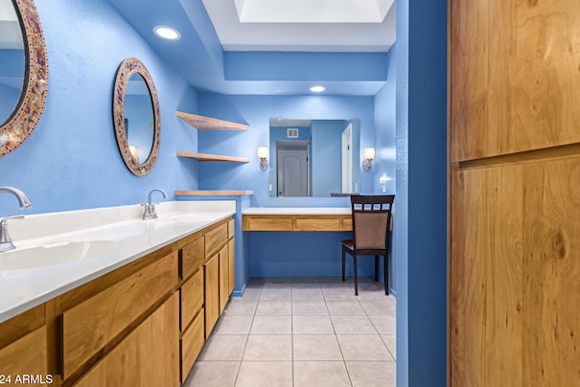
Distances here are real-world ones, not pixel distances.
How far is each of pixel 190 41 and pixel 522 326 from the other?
2527 mm

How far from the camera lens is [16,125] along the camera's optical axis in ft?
3.56

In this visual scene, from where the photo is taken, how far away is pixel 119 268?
0.83m

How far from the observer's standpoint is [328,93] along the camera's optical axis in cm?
334

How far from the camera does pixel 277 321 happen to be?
222cm

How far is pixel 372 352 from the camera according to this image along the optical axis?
1.79 meters

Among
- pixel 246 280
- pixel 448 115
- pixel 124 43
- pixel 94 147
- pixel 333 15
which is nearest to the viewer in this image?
pixel 448 115

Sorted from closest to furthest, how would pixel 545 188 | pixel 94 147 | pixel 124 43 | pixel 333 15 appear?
pixel 545 188 < pixel 94 147 < pixel 124 43 < pixel 333 15

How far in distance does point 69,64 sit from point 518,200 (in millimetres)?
1958

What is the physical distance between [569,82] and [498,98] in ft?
0.59

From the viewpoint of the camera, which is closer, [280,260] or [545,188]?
[545,188]

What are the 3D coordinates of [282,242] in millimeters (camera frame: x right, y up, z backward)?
(-97, -622, -3344)

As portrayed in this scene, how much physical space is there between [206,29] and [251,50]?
757mm

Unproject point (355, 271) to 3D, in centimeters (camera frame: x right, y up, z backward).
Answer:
(68, -81, -275)

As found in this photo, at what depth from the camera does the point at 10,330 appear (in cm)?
50

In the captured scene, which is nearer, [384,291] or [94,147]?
[94,147]

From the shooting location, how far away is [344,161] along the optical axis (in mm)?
3433

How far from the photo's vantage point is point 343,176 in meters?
3.44

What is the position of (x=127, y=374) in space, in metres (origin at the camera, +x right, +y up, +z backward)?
(-0.52, -0.58, -0.86)

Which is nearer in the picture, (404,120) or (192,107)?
(404,120)

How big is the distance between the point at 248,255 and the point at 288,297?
79cm

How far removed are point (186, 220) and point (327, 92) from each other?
93.3 inches

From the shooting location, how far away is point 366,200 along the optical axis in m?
2.68
